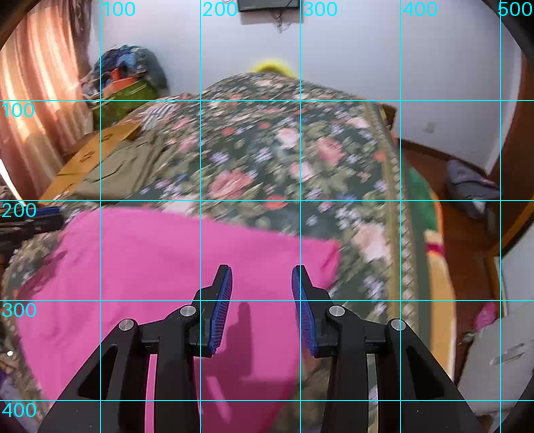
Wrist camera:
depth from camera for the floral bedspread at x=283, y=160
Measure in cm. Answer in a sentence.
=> The floral bedspread at x=283, y=160 lies at roughly 30.5 cm from the camera.
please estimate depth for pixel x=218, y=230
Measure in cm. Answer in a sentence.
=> Seen from the camera, pixel x=218, y=230 lies at a depth of 20.1 cm.
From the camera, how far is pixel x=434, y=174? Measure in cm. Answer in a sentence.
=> Along the camera's viewing axis, pixel x=434, y=174 is 115.6 cm out.
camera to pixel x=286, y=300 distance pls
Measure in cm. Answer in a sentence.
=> From where the picture was taken, pixel x=286, y=300 is about 15.6 cm away.
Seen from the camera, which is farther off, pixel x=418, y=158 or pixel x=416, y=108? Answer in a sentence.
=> When pixel x=418, y=158 and pixel x=416, y=108 are compared by camera distance, the farther is pixel x=418, y=158.
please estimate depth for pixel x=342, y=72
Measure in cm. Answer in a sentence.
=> Pixel x=342, y=72 sits 108.9 cm from the camera.
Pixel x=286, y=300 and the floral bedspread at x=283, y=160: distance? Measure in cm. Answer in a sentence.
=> The segment joining pixel x=286, y=300 and the floral bedspread at x=283, y=160 has a length of 21.2 cm.
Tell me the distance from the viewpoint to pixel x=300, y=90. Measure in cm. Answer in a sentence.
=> From the viewpoint of this photo, pixel x=300, y=90 is 52.8 cm away.
